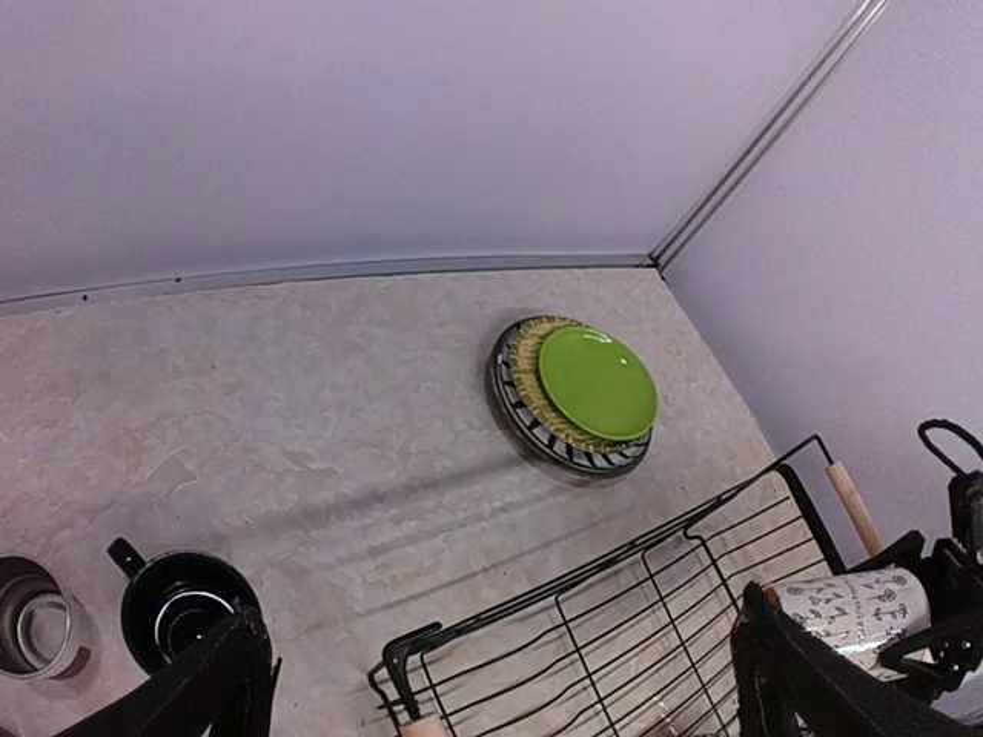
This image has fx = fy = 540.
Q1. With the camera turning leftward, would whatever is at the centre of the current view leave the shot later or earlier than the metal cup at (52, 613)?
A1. earlier

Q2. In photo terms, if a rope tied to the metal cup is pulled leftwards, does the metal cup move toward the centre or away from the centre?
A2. away from the centre

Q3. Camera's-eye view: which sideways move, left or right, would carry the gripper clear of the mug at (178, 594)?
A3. right

